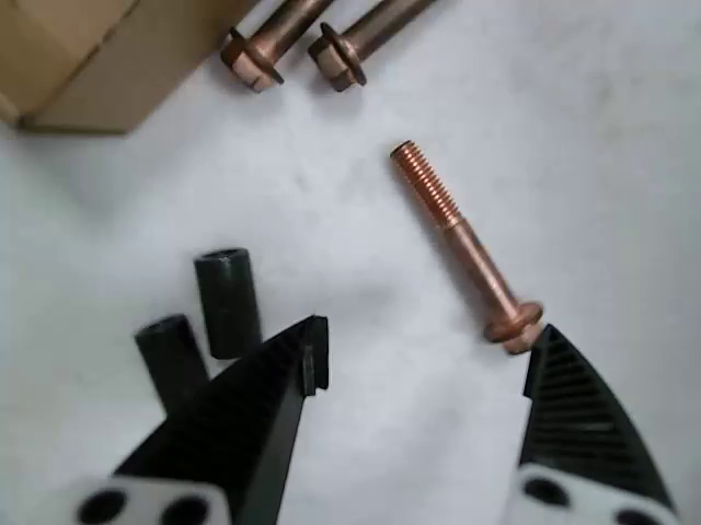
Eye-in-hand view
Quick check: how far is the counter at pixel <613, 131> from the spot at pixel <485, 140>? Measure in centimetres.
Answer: 3.7 centimetres
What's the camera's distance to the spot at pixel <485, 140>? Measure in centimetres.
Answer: 14.9 centimetres
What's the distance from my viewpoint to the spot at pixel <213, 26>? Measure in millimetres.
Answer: 137 millimetres
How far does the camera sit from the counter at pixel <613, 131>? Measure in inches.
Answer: 5.8 inches
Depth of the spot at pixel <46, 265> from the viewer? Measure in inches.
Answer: 6.7 inches
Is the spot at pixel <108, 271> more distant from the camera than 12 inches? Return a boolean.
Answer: false
